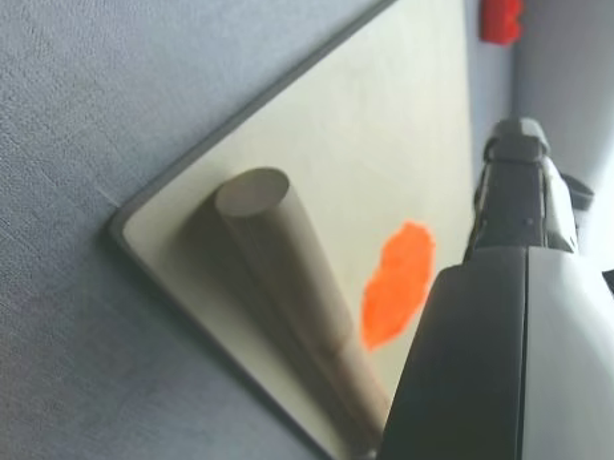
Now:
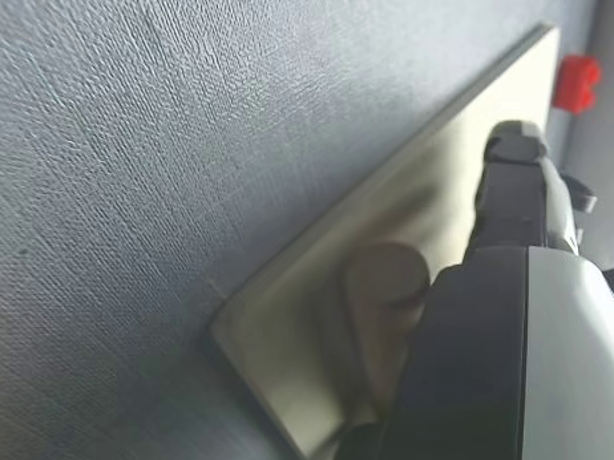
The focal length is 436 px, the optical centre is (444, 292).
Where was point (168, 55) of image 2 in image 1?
out of view
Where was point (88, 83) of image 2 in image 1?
out of view
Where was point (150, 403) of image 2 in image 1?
[64, 290]
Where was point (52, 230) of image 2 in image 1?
out of view
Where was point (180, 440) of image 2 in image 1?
[100, 328]
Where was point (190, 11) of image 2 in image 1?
out of view
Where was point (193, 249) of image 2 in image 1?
[75, 159]
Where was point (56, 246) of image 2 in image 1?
out of view
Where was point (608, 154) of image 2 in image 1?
[552, 88]
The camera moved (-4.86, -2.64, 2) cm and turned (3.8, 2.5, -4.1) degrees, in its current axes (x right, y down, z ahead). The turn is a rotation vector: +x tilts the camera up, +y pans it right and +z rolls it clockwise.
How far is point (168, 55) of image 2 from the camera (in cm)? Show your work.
Same point in image 1: out of view, so can't triangulate
Depth ≈ 7.6 cm
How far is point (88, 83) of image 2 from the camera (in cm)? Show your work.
Same point in image 1: out of view, so can't triangulate
Depth ≈ 6.7 cm
